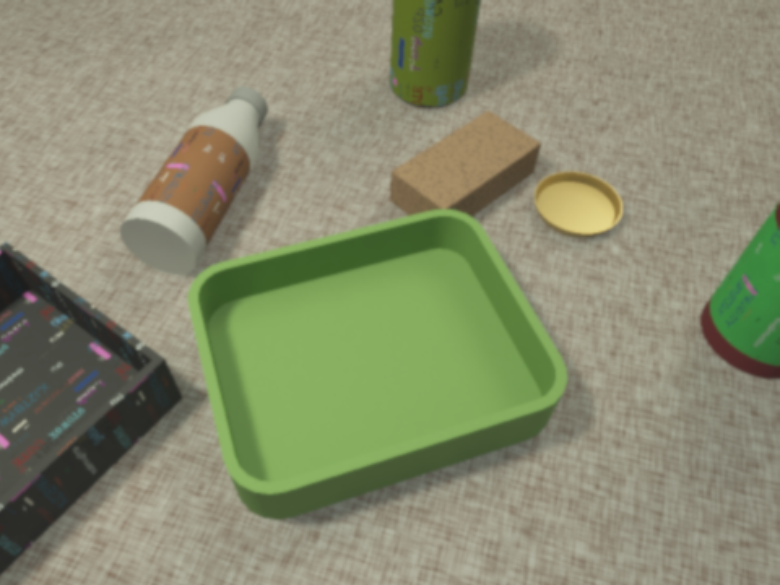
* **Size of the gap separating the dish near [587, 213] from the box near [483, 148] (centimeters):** 1.4
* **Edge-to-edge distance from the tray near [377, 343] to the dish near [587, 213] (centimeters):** 6.2
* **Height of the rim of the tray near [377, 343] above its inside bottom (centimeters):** 3.1
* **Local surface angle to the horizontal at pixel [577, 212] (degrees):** 0
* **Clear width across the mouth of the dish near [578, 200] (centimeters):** 5.9
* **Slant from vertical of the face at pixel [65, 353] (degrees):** 90
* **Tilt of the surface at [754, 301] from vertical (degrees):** 0
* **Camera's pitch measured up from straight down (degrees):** 38
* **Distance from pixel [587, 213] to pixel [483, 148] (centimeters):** 8.7
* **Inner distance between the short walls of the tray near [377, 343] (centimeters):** 17.3
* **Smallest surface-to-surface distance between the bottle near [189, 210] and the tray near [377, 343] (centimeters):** 2.3
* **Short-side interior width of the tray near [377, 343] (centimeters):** 13.7
